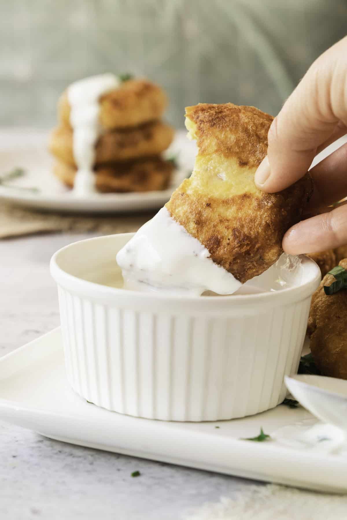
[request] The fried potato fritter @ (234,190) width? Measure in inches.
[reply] 1.9in
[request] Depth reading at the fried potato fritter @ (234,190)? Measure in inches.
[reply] 12.6in
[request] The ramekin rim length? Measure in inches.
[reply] 3.2in
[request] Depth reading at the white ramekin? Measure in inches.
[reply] 11.9in
